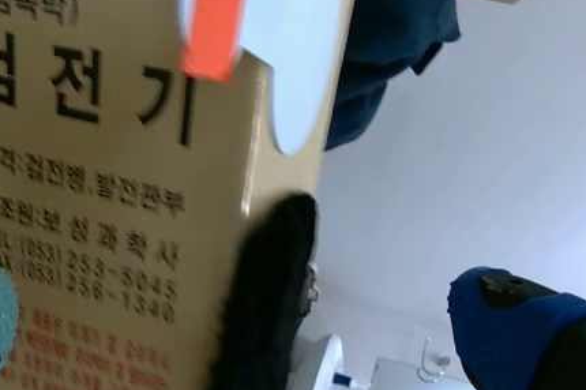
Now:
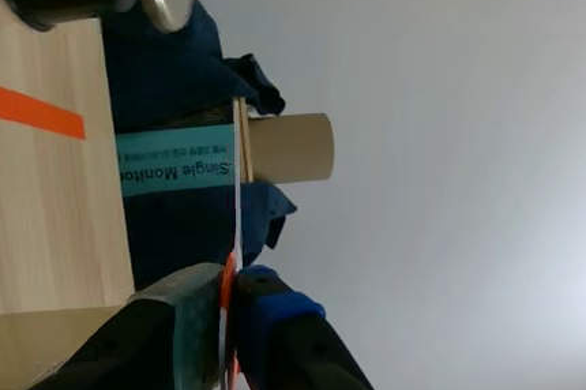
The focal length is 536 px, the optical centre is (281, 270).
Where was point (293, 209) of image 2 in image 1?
[455, 36]
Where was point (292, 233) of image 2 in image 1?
[423, 91]
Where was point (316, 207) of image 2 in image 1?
[460, 68]
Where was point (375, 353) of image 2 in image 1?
[457, 247]
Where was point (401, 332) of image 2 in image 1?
[492, 233]
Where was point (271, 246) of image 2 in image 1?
[417, 71]
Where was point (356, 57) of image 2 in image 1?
out of view
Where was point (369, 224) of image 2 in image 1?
[510, 104]
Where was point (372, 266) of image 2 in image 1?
[493, 153]
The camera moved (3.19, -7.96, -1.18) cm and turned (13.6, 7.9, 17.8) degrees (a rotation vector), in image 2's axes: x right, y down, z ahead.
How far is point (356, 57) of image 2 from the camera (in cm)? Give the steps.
Match in image 1: out of view, so can't triangulate
Depth ≈ 100.7 cm
